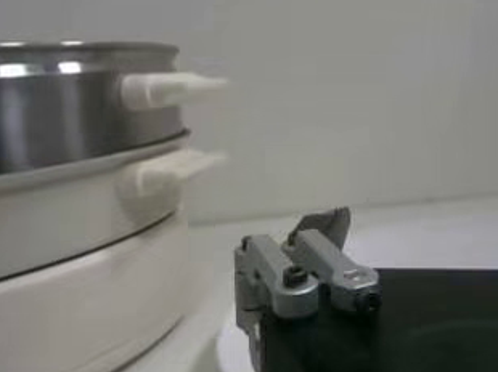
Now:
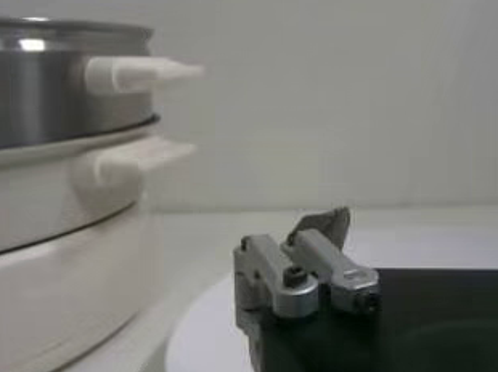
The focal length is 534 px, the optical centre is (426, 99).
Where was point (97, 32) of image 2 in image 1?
[128, 52]
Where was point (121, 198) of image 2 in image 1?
[163, 206]
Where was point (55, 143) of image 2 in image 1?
[98, 158]
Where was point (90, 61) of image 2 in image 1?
[124, 79]
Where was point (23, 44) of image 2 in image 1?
[62, 67]
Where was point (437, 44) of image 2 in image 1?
[448, 39]
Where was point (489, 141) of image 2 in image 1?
out of view
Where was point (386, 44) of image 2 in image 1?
[398, 43]
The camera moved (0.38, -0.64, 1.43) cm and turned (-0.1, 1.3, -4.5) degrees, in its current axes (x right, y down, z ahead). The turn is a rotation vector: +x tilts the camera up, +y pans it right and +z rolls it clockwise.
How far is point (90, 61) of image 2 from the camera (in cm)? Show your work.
Match in image 1: (124, 79)
Lens distortion: small
Corrected for the turn = (124, 79) rotated by (0.1, -1.3, 4.5) degrees = (110, 53)
Parallax in x = 110 - 90 = 20 px
Pixels from centre = 110 - 426 = -316 px
Depth = (focal length * move right - pixels from centre * move ahead) / parallax = (534 * 0.38 - (-316) * 1.43) / 20 = (202.92 - (-451.88)) / 20 = 654.8 / 20 = 32.7 cm
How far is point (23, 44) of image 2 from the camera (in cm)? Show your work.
Match in image 1: (62, 67)
Lens distortion: too large to triangulate
Estimated depth ~ 29.4 cm
